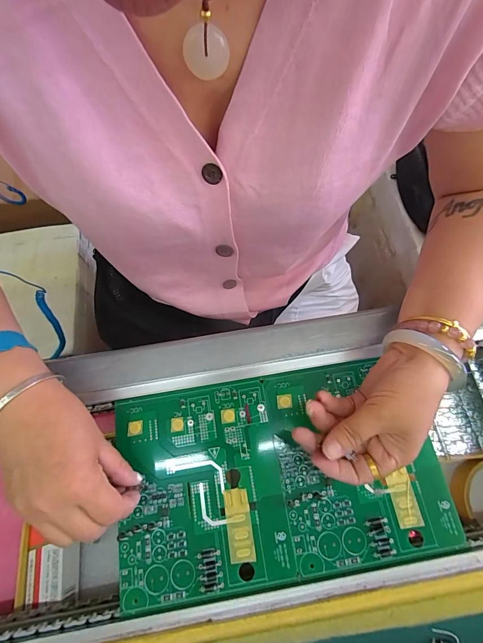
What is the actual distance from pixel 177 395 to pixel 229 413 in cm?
5.3

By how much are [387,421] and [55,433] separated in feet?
0.749

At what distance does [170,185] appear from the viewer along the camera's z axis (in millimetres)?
234

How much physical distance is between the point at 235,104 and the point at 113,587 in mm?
436

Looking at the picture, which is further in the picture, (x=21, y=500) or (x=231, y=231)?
(x=231, y=231)

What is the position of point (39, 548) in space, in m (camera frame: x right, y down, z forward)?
(-0.196, 0.220, 0.312)

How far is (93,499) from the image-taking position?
8.31 inches

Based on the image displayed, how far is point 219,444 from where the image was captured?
0.289 meters

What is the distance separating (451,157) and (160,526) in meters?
0.440

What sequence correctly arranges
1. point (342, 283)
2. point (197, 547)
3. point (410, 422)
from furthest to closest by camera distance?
point (342, 283) → point (197, 547) → point (410, 422)

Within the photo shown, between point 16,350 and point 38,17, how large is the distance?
8.01 inches

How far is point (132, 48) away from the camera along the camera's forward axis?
0.578 feet

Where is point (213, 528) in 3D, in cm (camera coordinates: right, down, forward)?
(-2.3, 17.1, 26.6)

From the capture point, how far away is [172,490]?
0.277 m

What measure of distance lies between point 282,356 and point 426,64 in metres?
0.229

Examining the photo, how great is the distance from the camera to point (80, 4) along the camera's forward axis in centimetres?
16.0

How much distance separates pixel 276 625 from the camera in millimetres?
234

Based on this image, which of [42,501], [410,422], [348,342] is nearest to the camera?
[42,501]

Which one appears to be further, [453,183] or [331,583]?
[453,183]

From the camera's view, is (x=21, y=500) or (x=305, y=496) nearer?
(x=21, y=500)

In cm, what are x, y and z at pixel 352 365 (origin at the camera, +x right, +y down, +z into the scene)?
(10.9, 4.4, 31.5)

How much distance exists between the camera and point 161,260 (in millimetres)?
293

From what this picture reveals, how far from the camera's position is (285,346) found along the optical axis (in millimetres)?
309
